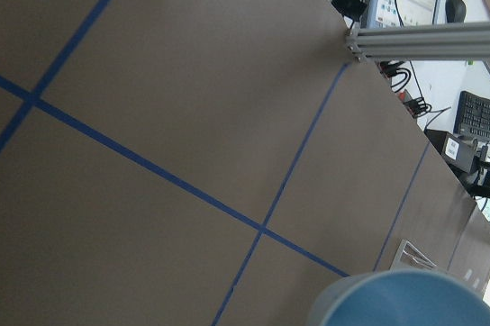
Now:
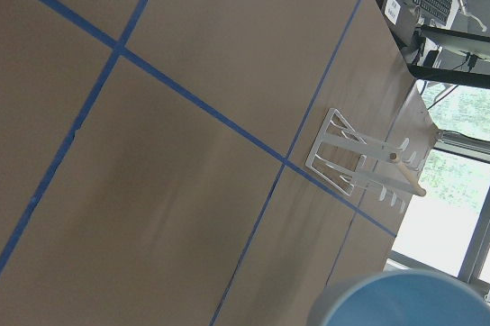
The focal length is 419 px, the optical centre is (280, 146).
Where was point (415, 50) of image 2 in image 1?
[475, 172]
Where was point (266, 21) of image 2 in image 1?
[353, 188]
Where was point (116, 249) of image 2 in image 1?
out of view
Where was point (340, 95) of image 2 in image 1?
[410, 228]
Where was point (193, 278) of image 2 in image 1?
out of view
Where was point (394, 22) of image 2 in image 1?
[453, 157]
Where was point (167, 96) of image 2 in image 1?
[288, 253]
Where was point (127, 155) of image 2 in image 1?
[262, 298]
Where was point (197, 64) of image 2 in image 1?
[308, 228]
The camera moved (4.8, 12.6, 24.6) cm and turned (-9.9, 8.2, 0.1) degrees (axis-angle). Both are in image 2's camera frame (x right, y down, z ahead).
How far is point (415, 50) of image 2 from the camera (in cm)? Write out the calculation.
In image 1: (475, 172)
Lens distortion: small
Corrected for the turn = (475, 172) rotated by (9.9, -8.2, -0.1) degrees = (407, 100)
Shift in y = 100 - 50 = 50 px
Pixels from centre = 100 - 146 = -46 px
Depth = (focal length · move down - pixels from centre · move ahead) / shift = (419 · 12.6 - (-46) · 24.6) / 50 = (5279.4 - (-1131.6)) / 50 = 6411 / 50 = 128.2 cm
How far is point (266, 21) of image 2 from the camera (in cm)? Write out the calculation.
In image 1: (353, 188)
Lens distortion: small
Corrected for the turn = (353, 188) rotated by (9.9, -8.2, -0.1) degrees = (292, 115)
Shift in y = 115 - 21 = 94 px
Pixels from centre = 115 - 146 = -31 px
Depth = (focal length · move down - pixels from centre · move ahead) / shift = (419 · 12.6 - (-31) · 24.6) / 94 = (5279.4 - (-762.6)) / 94 = 6042 / 94 = 64.3 cm
